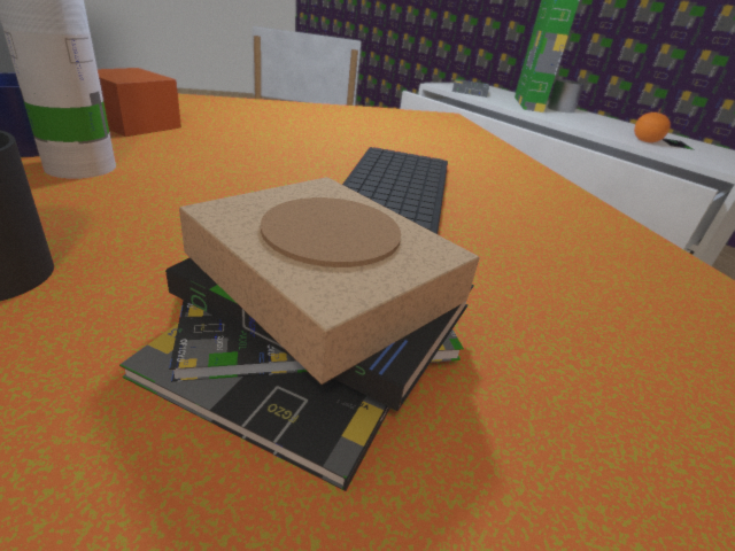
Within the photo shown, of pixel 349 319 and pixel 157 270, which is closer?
pixel 349 319

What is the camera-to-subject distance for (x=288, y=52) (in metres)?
1.710

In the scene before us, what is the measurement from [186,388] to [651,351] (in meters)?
0.357

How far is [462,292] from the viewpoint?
30.4 cm

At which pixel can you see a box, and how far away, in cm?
[325, 297], 23.6 cm

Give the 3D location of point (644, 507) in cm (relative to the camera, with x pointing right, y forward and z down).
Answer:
(15.3, 24.2, 12.9)

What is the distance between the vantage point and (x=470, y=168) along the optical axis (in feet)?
2.381

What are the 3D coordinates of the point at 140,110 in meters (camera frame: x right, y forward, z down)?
(-0.340, 0.658, -0.247)

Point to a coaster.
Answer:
(330, 232)

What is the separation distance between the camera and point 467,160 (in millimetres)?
763

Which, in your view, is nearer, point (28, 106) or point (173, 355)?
point (173, 355)

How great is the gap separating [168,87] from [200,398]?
59.7 centimetres

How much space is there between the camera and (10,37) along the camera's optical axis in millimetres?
436

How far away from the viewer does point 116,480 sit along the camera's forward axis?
0.724 feet

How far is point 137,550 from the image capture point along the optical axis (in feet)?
0.641

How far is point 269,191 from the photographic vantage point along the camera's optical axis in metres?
0.348

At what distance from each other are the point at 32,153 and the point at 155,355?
44.1cm

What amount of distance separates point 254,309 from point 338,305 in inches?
2.52

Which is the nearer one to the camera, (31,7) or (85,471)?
(85,471)
